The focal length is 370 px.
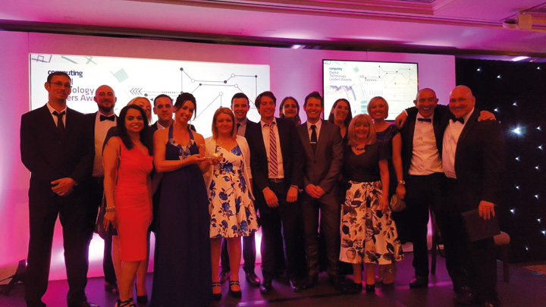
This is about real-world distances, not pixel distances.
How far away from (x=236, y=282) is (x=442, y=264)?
2.89 metres

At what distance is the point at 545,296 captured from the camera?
374 cm

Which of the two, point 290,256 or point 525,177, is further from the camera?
point 525,177

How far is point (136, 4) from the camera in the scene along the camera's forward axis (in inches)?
167

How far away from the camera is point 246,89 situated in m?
5.40

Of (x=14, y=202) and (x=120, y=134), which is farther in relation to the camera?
(x=14, y=202)

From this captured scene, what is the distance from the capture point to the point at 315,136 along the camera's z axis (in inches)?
150

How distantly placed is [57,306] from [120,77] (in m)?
2.85

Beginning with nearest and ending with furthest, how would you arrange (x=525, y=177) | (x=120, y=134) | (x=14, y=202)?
(x=120, y=134)
(x=14, y=202)
(x=525, y=177)

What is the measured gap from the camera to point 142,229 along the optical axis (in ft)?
10.1

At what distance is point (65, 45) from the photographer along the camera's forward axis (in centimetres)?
478

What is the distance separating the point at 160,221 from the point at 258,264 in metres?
2.25

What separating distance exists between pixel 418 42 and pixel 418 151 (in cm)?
301

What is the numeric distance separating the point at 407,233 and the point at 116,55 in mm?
4334

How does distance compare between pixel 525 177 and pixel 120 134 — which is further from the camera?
pixel 525 177

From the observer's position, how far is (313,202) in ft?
12.4

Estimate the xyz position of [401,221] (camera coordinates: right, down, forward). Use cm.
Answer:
(143, 76, 412)

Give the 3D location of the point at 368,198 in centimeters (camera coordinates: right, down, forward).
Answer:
(93, 44, 359)

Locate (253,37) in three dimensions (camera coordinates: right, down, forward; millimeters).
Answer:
(-291, -1744, 5566)

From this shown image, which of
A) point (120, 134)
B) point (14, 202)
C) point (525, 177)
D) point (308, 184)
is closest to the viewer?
point (120, 134)

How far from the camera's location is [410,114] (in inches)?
153

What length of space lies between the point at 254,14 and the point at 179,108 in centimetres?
202

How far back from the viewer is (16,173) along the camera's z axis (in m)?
4.52
